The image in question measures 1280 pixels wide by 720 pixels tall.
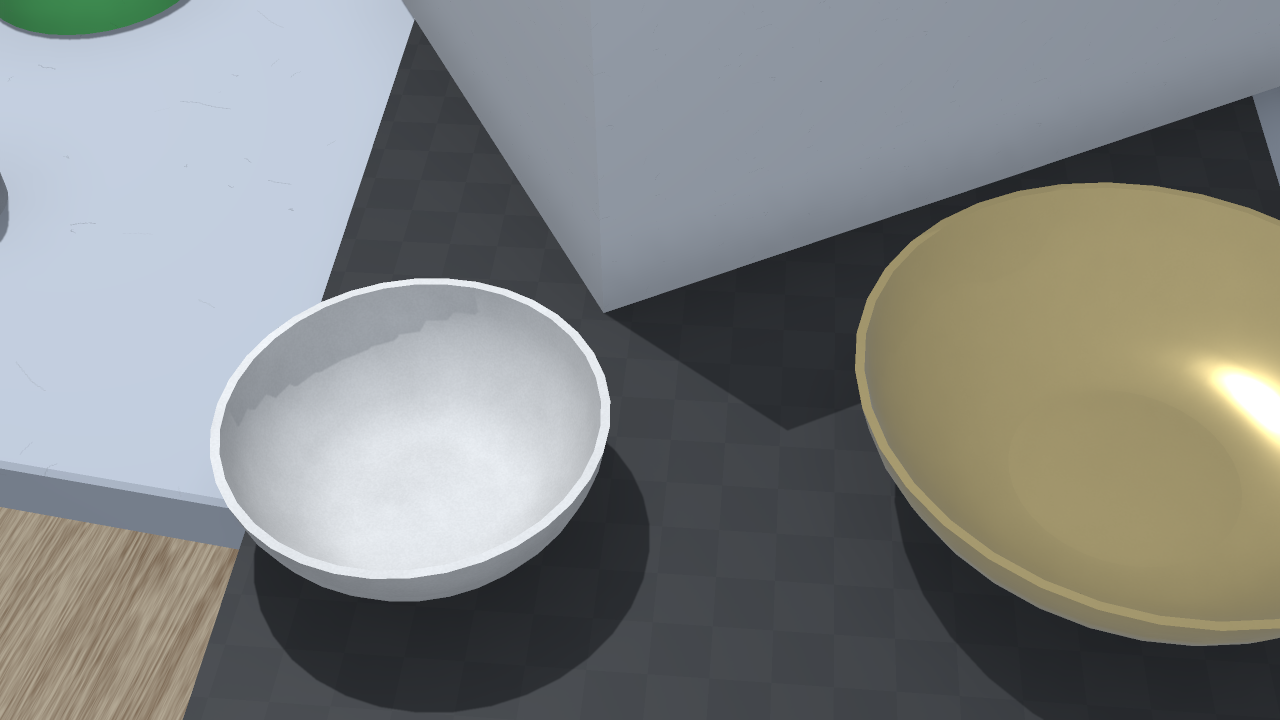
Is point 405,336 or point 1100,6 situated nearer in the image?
point 405,336

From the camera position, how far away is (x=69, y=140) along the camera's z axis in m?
0.663

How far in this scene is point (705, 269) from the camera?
0.592 metres

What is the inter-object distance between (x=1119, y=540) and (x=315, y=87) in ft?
1.304

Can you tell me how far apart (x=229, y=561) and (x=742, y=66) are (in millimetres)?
982

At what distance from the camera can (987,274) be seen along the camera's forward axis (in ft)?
1.811

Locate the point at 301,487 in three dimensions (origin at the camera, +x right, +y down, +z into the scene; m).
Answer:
(-0.113, 0.043, 0.513)

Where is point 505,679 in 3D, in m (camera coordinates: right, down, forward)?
(-0.041, 0.098, 0.473)

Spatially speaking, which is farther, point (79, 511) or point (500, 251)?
point (500, 251)

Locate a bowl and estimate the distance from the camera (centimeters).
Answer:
(1092, 403), 54.3 centimeters

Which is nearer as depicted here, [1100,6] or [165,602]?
[1100,6]

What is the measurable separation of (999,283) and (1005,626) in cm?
13.2

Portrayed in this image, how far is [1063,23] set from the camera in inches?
23.08

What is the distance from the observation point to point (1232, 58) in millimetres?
647

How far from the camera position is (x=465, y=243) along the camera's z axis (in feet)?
2.006

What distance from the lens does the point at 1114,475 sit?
52.0cm

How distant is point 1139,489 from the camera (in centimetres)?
51.6

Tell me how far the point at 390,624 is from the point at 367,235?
0.614 ft
